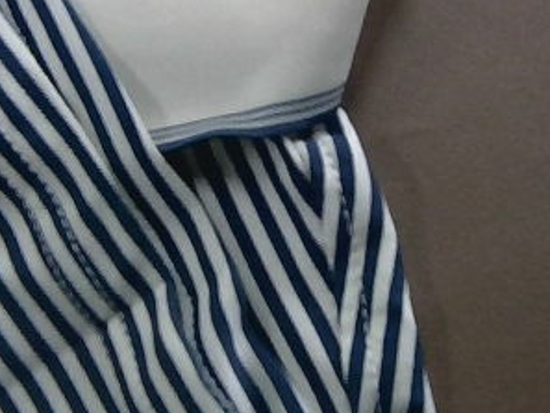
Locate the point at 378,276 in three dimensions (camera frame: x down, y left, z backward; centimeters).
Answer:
(1.4, -2.0, -16.6)

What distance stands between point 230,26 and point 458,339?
0.075 m

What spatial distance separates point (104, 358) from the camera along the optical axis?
0.575ft

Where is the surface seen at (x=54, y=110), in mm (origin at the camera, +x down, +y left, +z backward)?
(-20, 46, -180)

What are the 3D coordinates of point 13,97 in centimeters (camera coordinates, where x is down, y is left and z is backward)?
(-2.3, 5.5, -18.2)

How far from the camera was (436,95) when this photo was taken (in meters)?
0.169

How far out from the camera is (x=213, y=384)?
6.55 inches

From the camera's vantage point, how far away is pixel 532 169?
0.532 ft

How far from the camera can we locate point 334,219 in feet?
0.547

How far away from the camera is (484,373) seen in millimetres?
160

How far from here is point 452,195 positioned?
0.166 meters

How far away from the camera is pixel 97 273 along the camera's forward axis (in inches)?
6.98

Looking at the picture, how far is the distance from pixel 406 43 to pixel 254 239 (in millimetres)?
50

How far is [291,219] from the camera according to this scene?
17.0 cm

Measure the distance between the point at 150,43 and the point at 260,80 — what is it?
0.084 feet

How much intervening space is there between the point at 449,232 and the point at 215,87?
0.178ft

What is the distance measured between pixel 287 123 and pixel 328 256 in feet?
0.090

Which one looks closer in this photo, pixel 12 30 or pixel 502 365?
pixel 502 365

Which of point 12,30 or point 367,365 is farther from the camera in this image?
point 12,30

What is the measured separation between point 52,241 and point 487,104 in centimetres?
9.3
